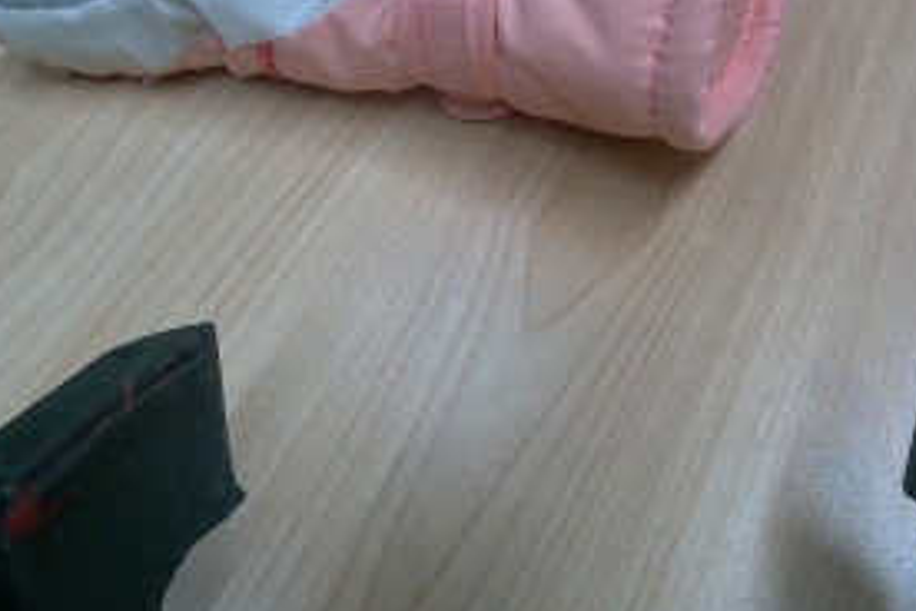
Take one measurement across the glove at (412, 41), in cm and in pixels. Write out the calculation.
Real size ≈ 18.3 cm
Opposite edges: (1, 41), (774, 41)
Size in the image = 774 − 1 = 773 px
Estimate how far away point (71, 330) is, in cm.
14.1
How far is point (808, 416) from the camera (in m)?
0.12
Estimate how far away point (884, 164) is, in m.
0.14
